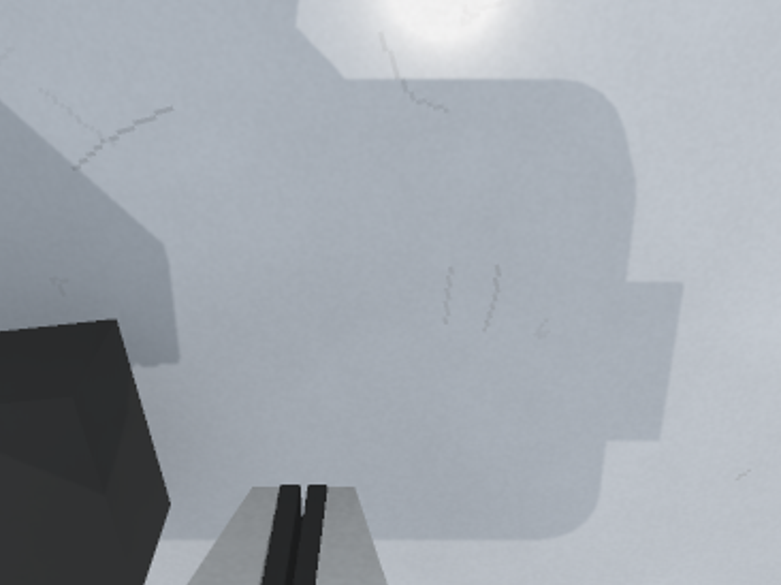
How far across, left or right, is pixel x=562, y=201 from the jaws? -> 2.8 cm to the right
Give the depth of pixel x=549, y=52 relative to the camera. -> 9.5 cm
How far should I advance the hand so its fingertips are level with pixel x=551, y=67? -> 2.1 cm
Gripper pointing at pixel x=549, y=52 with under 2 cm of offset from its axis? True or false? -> False
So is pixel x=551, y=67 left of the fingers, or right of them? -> Right
